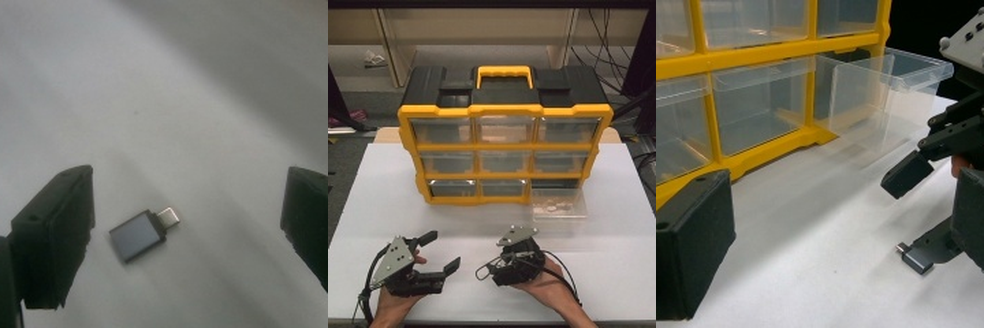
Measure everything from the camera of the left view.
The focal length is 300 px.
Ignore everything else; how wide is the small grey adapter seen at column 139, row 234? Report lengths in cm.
1.3 cm

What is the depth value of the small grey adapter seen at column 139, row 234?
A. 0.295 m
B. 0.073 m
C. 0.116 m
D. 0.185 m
C

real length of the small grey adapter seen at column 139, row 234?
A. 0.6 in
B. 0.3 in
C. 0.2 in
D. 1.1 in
D

